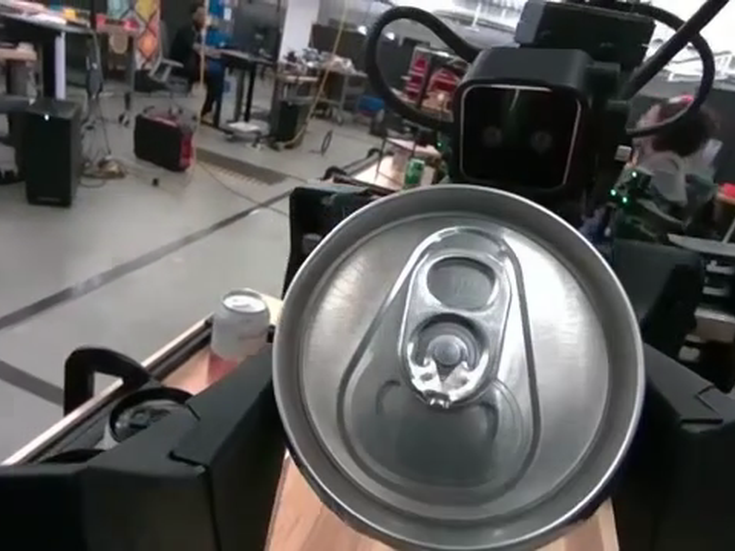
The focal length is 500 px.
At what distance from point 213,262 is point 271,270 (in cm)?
35.3

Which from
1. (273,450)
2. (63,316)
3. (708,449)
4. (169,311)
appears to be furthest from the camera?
(169,311)

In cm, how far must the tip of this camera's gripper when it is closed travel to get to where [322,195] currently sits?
12.4

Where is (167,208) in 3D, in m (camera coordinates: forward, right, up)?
(3.609, -1.466, 0.489)

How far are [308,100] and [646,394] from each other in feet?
18.946

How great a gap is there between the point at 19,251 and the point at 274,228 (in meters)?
1.661

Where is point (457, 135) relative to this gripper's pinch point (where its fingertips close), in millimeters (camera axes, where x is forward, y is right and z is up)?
(93, 28, 77)

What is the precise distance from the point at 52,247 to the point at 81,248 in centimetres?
14.4

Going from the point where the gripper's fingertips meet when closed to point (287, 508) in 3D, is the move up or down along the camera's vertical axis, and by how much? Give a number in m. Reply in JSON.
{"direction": "down", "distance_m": 0.213}

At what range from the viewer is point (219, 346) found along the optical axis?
23.12 inches

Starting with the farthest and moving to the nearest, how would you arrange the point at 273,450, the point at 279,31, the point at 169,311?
the point at 279,31 → the point at 169,311 → the point at 273,450

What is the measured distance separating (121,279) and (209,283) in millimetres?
445

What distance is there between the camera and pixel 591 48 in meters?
0.226

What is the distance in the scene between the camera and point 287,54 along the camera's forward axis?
5271mm

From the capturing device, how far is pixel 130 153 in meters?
4.524

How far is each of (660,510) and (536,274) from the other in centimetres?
4.4

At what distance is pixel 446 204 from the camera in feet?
0.288

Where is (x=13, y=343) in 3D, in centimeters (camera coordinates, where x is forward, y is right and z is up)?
(192.5, -140.7, -27.0)

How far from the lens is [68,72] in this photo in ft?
13.376

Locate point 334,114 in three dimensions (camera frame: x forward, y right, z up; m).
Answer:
(5.750, -0.383, 1.872)

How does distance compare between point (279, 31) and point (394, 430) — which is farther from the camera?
point (279, 31)

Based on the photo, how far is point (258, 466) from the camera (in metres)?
0.085

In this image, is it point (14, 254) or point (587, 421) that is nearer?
point (587, 421)

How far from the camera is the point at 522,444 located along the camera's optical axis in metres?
0.076

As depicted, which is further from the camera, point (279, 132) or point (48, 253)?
point (279, 132)

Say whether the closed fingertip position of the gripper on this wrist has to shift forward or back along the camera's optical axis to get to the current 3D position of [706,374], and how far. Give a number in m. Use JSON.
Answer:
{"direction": "forward", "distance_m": 0.081}

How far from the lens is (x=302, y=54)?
208.10 inches
